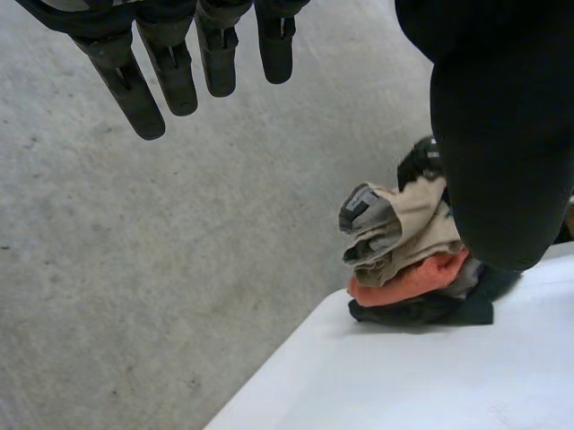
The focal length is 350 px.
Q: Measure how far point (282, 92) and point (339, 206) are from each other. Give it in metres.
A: About 0.393 m.
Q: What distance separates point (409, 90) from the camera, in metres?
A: About 1.830 m.
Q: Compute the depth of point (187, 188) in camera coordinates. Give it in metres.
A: About 0.750 m.
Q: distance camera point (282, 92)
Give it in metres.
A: About 1.076 m.
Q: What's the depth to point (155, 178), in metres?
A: About 0.706 m.
